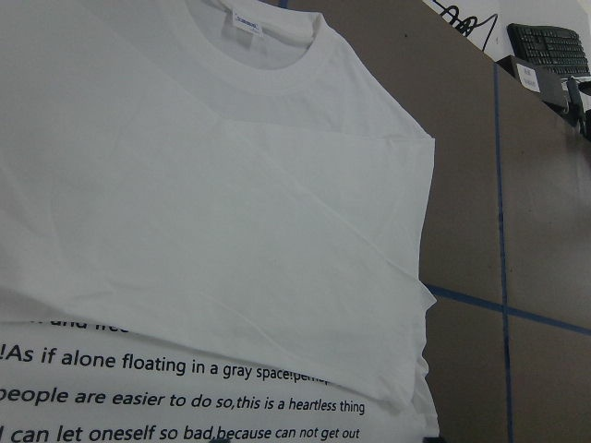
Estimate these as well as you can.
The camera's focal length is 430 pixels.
**Could you estimate how far the spot at pixel (x=456, y=159) is from the camera, in m?**
0.575 m

**Please estimate how far the spot at pixel (x=319, y=353) lies from the spot at pixel (x=456, y=159). Measure in m.**
0.344 m

**Depth to the spot at pixel (x=524, y=33), please. Measure in m.**
1.032 m

